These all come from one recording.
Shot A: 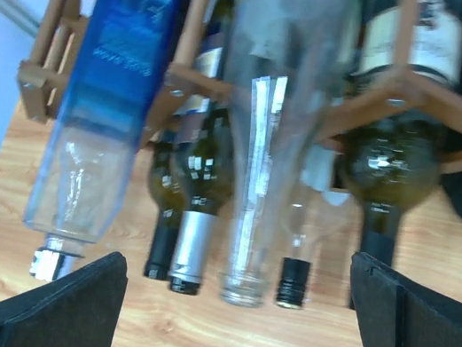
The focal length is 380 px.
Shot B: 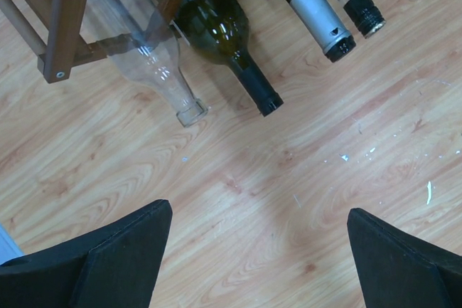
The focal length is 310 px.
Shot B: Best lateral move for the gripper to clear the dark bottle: left.
